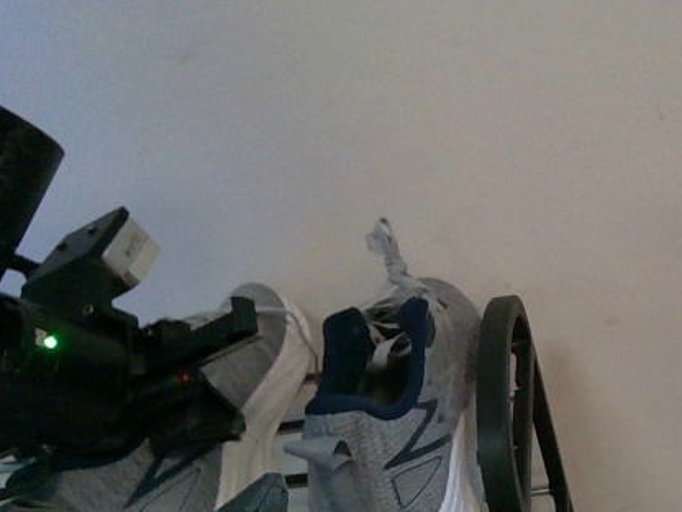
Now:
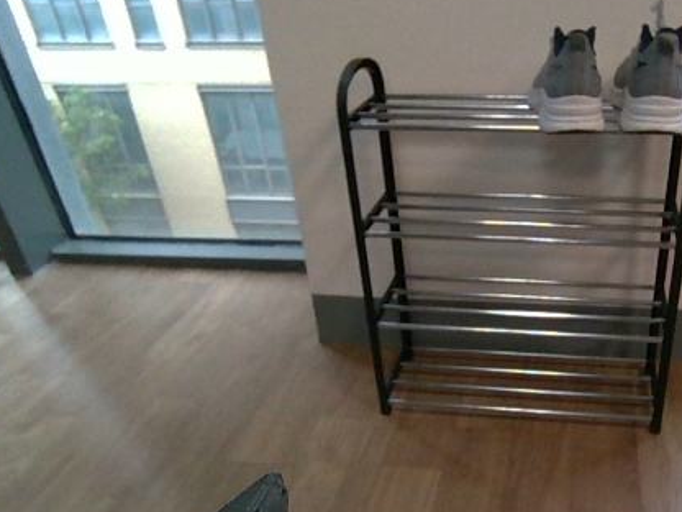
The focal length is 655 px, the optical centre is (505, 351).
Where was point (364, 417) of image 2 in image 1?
hidden
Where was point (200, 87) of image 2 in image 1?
hidden
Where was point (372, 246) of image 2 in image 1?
hidden
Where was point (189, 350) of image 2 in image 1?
hidden
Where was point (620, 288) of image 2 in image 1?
hidden
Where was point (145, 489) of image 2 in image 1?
out of view
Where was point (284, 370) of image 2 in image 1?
hidden
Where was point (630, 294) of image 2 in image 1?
hidden
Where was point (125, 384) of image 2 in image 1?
hidden
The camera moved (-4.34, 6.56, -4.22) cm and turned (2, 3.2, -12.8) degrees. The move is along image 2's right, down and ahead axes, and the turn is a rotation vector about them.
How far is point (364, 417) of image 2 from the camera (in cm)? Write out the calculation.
Match in image 1: hidden, so can't triangulate
Depth ≈ 105.4 cm
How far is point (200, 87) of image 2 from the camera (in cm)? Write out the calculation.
Match in image 1: hidden, so can't triangulate
Depth ≈ 143.0 cm
